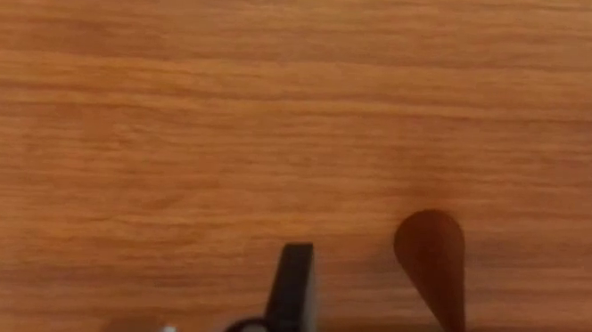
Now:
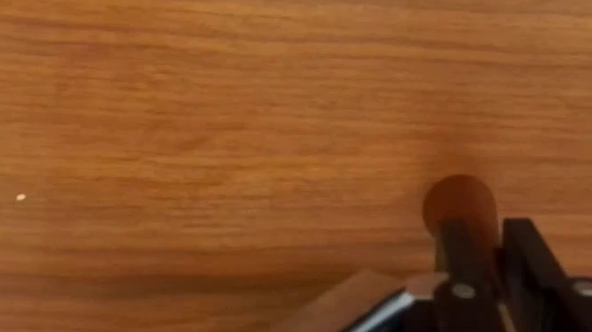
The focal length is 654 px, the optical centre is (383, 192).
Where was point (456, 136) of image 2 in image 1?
[432, 191]
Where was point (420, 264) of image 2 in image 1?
[395, 319]
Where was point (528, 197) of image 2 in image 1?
[505, 251]
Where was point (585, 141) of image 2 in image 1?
[561, 194]
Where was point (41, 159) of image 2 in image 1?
[12, 220]
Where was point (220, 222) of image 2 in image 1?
[195, 281]
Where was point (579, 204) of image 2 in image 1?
[558, 257]
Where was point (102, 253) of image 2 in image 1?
[75, 313]
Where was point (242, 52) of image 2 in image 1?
[215, 111]
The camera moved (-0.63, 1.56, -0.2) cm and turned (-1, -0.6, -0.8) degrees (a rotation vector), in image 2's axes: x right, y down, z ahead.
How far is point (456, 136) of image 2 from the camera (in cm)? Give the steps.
In image 1: (432, 191)
Lens distortion: small
Corrected for the turn = (432, 191) rotated by (1, 0.6, 0.8) degrees = (439, 180)
Shift in y = 180 - 136 = 44 px
Pixels from centre = 180 - 192 = -12 px
Depth = (focal length × move down - pixels from centre × move ahead) / shift = (654 × 1.56 - (-12) × (-0.2)) / 44 = (1020.24 - 2.4) / 44 = 1017.84 / 44 = 23.1 cm
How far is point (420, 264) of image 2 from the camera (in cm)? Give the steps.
In image 1: (395, 319)
Lens distortion: small
Corrected for the turn = (395, 319) rotated by (1, 0.6, 0.8) degrees = (400, 307)
Shift in y = 307 - 264 = 43 px
Pixels from centre = 307 - 192 = 115 px
Depth = (focal length × move down - pixels from centre × move ahead) / shift = (654 × 1.56 - 115 × (-0.2)) / 43 = (1020.24 - (-23)) / 43 = 1043.24 / 43 = 24.3 cm
